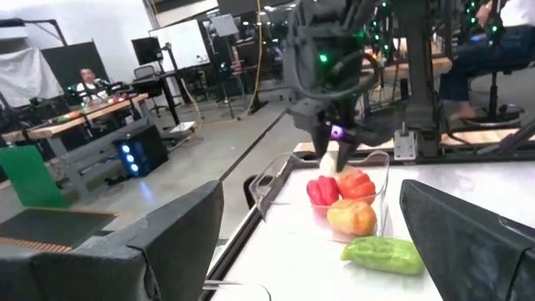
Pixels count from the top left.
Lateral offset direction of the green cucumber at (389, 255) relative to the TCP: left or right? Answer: Right, that's it.
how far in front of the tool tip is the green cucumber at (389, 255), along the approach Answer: Something like 247 mm.
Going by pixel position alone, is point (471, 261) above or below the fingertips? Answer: In the picture, point (471, 261) is below the fingertips.
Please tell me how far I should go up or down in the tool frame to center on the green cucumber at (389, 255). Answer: Shift 246 mm down.
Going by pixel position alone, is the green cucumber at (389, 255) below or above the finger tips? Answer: In the photo, the green cucumber at (389, 255) is below the finger tips.
